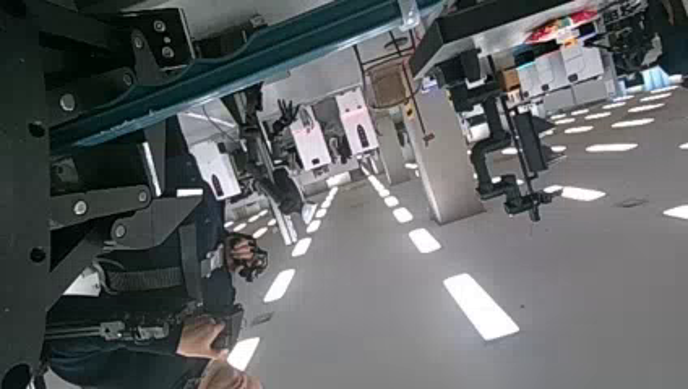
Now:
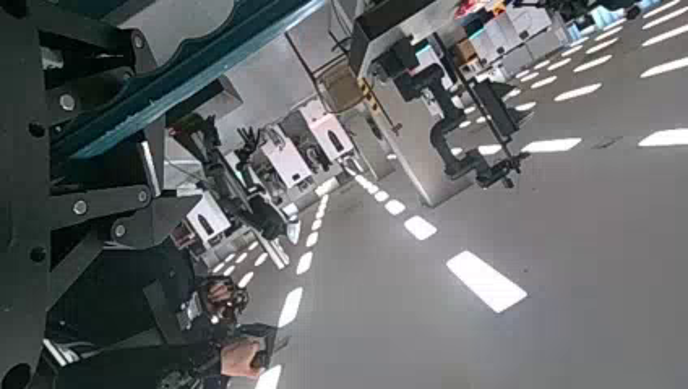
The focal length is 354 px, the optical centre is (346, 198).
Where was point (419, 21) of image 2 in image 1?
[493, 37]
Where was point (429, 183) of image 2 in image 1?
[443, 200]
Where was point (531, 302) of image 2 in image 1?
[522, 338]
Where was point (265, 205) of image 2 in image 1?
[288, 179]
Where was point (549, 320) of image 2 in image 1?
[536, 359]
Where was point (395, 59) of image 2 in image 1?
[457, 68]
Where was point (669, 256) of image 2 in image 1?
[672, 328]
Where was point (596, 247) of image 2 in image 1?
[598, 301]
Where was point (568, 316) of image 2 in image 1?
[556, 361]
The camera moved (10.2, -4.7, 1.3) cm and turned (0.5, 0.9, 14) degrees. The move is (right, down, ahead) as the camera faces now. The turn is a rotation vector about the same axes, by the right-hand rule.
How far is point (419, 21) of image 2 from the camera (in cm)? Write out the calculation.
Match in image 1: (493, 37)
Lens distortion: small
Without the rotation = (493, 37) rotated by (-0.5, -0.9, -14) degrees = (444, 12)
Disparity in x = 444 - 419 = 25 px
Pixels from centre = 444 - 346 = 98 px
Depth = (focal length * move right - pixels from centre * move ahead) / disparity = (354 * 10.2 - 98 * 1.3) / 25 = (3610.8 - 127.4) / 25 = 3483.4 / 25 = 139.3 cm
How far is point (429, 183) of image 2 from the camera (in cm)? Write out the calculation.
Match in image 1: (443, 200)
Lens distortion: small
Without the rotation = (443, 200) rotated by (-0.5, -0.9, -14) degrees = (435, 180)
Disparity in x = 435 - 429 = 6 px, too small to triangulate
Depth ≈ 557.6 cm
